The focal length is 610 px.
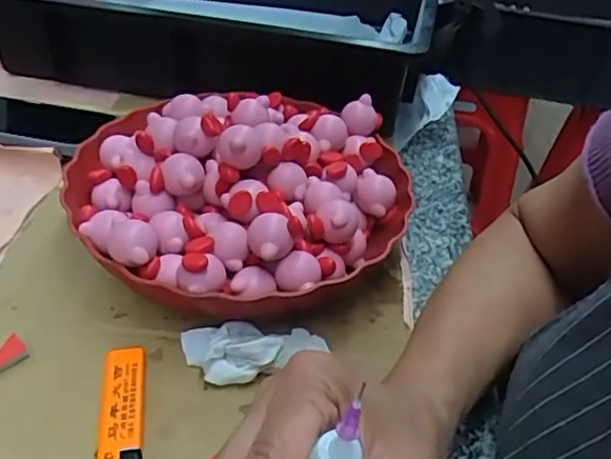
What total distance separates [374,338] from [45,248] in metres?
0.240

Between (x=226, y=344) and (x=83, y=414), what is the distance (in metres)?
0.087

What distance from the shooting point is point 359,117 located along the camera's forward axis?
1.614 feet

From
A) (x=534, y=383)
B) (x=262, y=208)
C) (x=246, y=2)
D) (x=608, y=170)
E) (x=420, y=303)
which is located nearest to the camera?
(x=534, y=383)

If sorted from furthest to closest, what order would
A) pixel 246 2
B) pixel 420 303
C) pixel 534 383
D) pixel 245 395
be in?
pixel 246 2
pixel 420 303
pixel 245 395
pixel 534 383

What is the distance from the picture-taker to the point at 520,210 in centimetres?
41.3

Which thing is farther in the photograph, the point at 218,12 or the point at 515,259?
the point at 218,12

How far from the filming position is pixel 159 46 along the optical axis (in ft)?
1.867

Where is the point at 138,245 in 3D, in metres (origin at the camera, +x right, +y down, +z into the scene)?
(-0.098, 0.010, 0.356)

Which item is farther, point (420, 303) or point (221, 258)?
point (420, 303)

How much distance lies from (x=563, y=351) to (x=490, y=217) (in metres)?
1.237

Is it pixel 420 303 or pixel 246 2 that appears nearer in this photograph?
pixel 420 303

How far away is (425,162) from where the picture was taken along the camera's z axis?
0.583m

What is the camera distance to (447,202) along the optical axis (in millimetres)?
531

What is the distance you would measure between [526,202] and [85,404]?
1.011 feet

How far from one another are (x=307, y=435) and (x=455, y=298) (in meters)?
0.168

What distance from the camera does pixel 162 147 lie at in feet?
1.410

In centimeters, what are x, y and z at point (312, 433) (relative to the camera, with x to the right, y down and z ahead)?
(0.3, 7.4, 21.8)

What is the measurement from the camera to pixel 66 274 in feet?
1.369

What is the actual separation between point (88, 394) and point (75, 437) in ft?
0.094

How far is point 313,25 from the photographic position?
2.652 ft

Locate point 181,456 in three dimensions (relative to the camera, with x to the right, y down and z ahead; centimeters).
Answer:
(-6.6, 12.1, 32.3)

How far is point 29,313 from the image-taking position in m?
0.388
